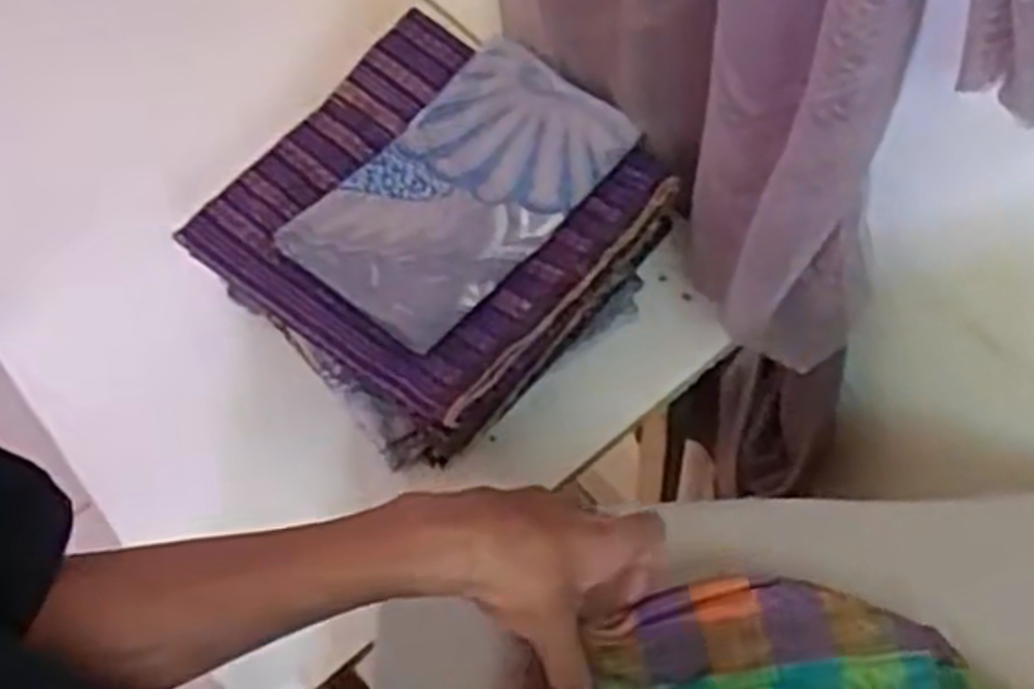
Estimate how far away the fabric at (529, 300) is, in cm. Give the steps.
Opposite edges: (382, 447), (670, 172)
Real size ≈ 29.4 cm
Size in pixels = √((670 − 382)² + (447 − 172)²) = 398 px
Focal length ≈ 1100 px
Distance from the camera = focal length × real size ÷ size in pixels = 1100 × 29.4 ÷ 398 = 81.3 cm
